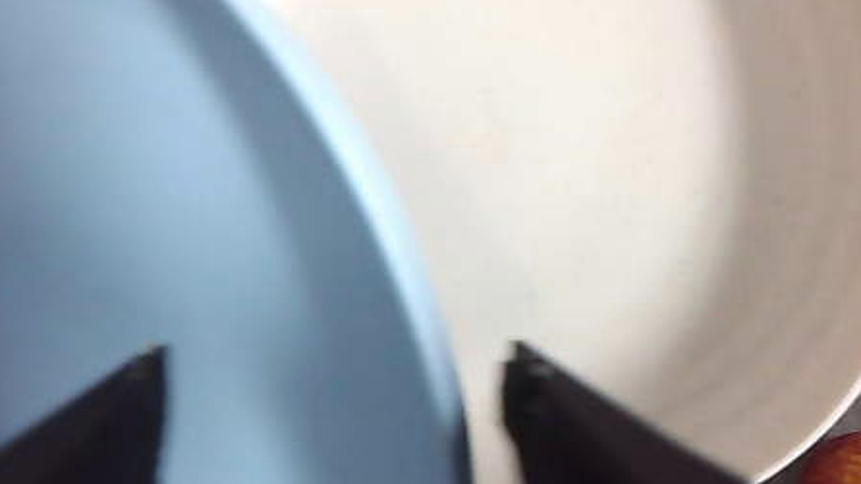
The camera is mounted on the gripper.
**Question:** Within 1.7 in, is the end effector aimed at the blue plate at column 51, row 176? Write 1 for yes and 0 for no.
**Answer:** 0

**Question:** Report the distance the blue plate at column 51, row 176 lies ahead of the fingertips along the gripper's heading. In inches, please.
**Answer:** 2.2

